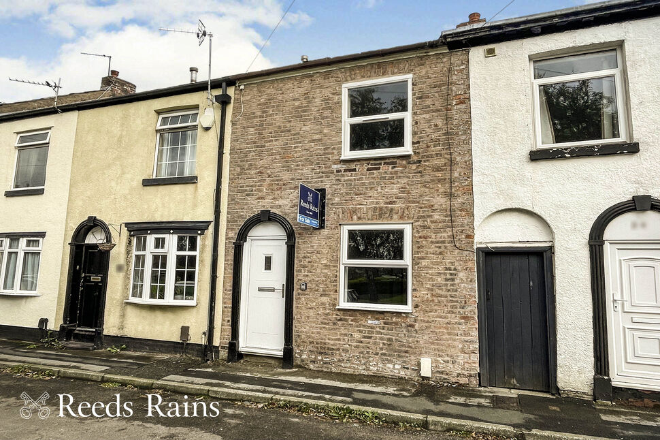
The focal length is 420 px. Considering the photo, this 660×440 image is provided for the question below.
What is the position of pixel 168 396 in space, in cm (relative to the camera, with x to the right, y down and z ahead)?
(-249, 272, 645)

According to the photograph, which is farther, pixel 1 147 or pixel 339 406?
pixel 1 147

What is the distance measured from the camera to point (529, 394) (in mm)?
6320

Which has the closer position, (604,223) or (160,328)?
(604,223)

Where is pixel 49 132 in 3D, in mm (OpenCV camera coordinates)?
(-7484, -2331, 11148)

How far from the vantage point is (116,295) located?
9.49 metres

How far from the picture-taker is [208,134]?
9234 millimetres

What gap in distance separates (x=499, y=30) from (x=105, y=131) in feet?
29.9

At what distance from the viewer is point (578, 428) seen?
5.04 m

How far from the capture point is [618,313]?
6.10 metres

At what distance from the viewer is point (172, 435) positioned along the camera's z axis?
4.89 metres

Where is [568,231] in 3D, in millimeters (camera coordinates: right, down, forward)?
(3659, 172, 6414)

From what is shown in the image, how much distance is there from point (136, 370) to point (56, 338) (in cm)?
383

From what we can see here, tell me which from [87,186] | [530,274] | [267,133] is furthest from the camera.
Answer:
[87,186]

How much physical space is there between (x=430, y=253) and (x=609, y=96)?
3.78m

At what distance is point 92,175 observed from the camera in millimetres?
10336

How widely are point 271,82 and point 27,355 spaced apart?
769 cm

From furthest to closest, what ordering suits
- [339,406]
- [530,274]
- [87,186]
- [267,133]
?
[87,186]
[267,133]
[530,274]
[339,406]

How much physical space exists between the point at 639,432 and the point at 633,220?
114 inches

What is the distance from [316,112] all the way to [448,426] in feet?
19.4

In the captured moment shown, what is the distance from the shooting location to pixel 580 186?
21.1ft

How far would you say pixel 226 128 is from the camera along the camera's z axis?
912 cm
